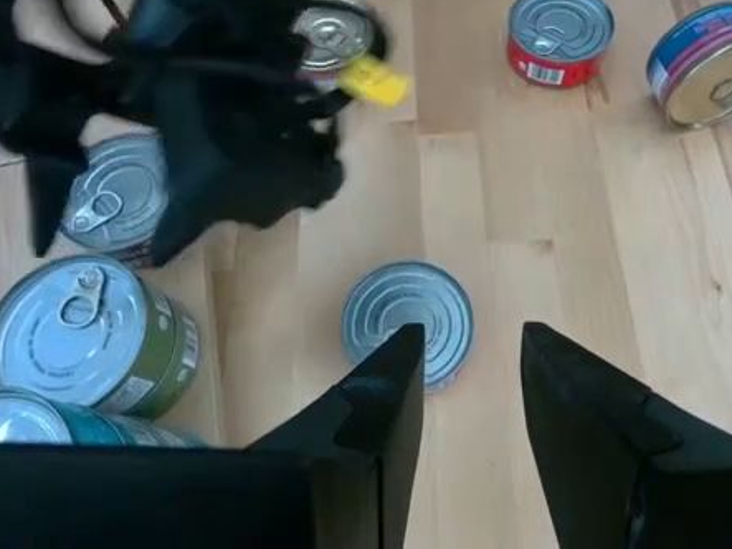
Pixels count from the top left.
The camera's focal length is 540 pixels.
In this image, how far are the gripper's fingertips from the green can at (91, 341)? It measures 9.2 in.
How far forward along the gripper's axis does the silver pull-tab lid at (80, 308) sit relative to the gripper's fingertips? Looks like 5.9 in.
fingers to the silver-lidded tin at (116, 202) how far I'd put it at 11.9 in.
Can you see if the silver pull-tab lid at (80, 308) is left of the fingertips? Answer yes or no. Yes.
